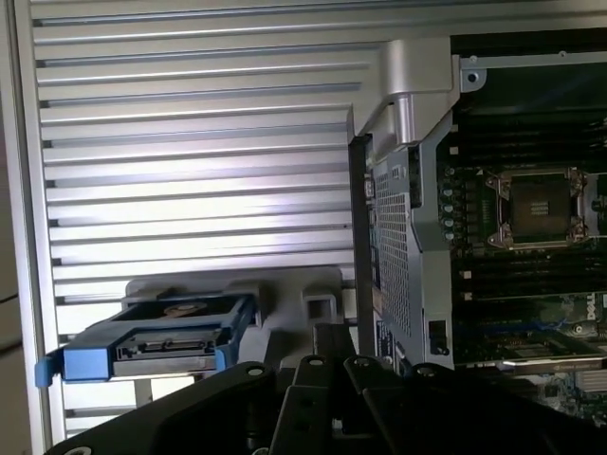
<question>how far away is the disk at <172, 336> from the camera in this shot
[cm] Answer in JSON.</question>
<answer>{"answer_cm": 24}</answer>
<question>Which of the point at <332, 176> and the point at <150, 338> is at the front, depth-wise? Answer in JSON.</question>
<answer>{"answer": "point at <150, 338>"}</answer>
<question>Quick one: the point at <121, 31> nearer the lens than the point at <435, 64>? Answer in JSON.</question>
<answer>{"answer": false}</answer>
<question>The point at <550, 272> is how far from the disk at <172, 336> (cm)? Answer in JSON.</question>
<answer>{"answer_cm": 34}</answer>
